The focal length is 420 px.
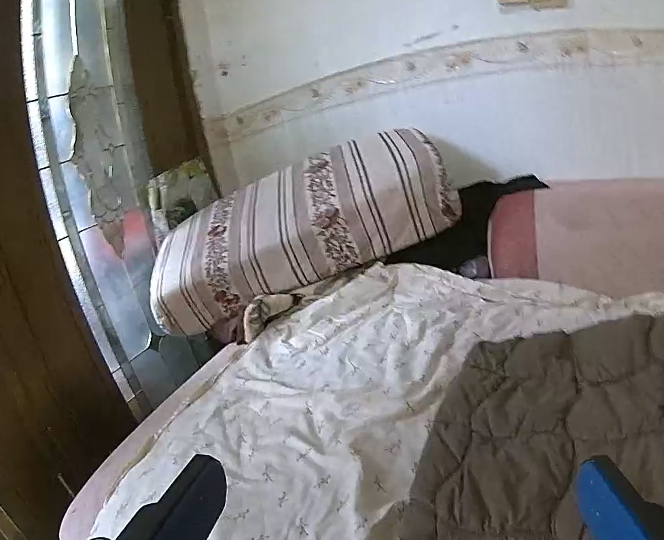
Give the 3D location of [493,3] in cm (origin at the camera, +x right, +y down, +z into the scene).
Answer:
(37.3, -71.8, 88.4)

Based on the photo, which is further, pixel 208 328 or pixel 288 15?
pixel 288 15

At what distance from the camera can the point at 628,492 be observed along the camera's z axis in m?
0.067

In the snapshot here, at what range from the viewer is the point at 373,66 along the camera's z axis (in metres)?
1.101

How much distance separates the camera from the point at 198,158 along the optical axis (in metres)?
1.327

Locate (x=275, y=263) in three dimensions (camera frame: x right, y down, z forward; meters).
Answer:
(-0.125, -0.016, 0.930)

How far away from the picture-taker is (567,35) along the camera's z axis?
821 millimetres

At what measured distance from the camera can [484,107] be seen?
99.4 centimetres

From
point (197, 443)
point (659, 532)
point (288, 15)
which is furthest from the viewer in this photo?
point (288, 15)

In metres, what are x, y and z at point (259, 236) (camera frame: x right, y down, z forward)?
(-0.165, -0.078, 0.947)

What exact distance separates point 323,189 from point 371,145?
0.556ft

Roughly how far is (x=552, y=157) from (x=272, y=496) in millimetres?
984

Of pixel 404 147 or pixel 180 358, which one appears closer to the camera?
pixel 404 147

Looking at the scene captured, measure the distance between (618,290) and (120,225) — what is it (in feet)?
4.030

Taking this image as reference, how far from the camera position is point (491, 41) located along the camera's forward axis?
92.3 centimetres

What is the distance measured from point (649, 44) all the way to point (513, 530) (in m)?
1.106

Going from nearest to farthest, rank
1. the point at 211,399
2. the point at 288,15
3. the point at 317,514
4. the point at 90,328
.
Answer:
the point at 317,514
the point at 211,399
the point at 90,328
the point at 288,15

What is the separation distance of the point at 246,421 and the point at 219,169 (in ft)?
3.297

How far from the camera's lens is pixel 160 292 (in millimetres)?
993

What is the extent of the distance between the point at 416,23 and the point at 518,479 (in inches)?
43.96

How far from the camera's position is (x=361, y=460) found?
0.451 metres

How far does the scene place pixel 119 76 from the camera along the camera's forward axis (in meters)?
1.080

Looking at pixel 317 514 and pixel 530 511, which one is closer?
pixel 530 511
